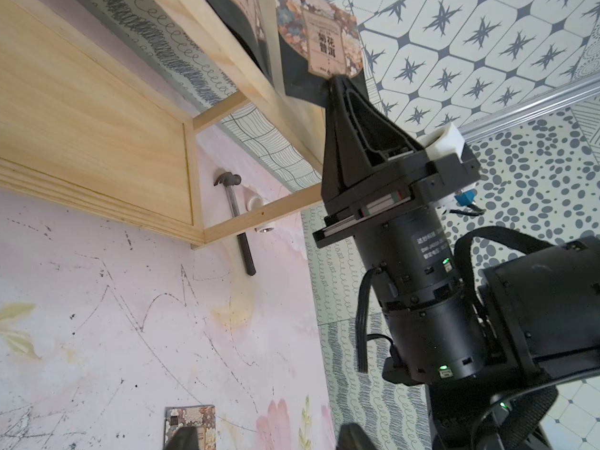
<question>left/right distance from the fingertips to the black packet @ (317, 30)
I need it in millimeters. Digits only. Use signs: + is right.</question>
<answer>35</answer>
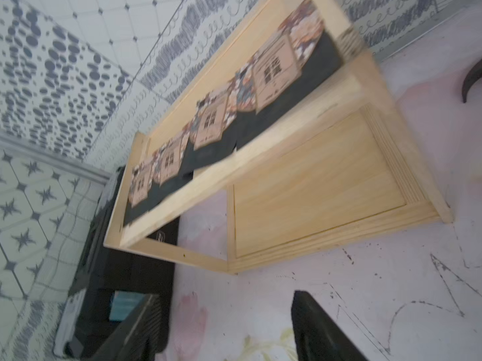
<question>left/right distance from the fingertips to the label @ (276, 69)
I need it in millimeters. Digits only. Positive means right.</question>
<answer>36</answer>
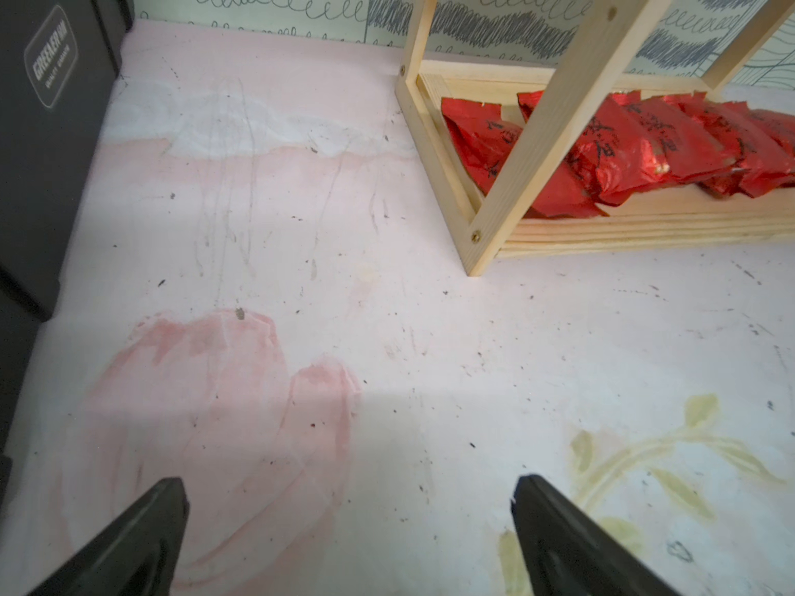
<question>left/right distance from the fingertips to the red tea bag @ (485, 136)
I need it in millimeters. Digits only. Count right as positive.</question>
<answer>79</answer>
